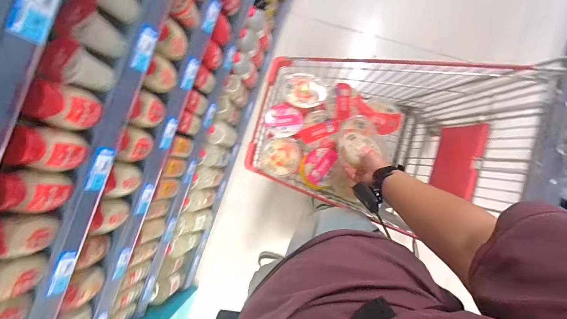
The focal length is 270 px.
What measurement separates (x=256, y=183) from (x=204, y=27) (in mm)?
1115

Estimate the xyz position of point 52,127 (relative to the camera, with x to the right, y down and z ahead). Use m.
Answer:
(-0.434, -0.059, 0.495)

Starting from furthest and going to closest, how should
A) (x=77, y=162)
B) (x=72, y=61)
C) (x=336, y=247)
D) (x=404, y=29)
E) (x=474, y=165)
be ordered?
(x=404, y=29), (x=474, y=165), (x=77, y=162), (x=72, y=61), (x=336, y=247)

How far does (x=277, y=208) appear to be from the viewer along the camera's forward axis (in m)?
1.820

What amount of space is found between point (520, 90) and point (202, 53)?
0.888m

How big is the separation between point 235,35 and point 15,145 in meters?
0.839

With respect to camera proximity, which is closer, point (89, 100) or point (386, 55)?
point (89, 100)

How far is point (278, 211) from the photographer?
1.814 metres

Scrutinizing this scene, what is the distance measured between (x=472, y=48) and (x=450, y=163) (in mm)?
1389

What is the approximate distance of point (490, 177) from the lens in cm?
67.9

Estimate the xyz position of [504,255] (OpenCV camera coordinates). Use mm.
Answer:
(213, 93, 260)

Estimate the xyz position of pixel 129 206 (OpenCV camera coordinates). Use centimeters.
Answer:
(-44.7, 13.8, 77.1)

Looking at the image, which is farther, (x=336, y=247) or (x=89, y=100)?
(x=89, y=100)

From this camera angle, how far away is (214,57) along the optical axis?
980 mm

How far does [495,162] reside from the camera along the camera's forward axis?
0.675 meters

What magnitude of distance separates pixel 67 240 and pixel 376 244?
64.5 centimetres

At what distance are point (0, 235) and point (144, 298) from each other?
0.737 m

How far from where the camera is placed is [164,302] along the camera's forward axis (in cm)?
120.4

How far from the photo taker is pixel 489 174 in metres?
0.683

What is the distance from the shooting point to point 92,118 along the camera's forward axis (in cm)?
53.6

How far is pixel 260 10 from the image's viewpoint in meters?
1.157

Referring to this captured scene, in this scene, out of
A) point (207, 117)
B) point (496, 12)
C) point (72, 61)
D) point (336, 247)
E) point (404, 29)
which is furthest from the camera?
point (404, 29)

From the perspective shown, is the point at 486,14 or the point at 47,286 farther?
the point at 486,14
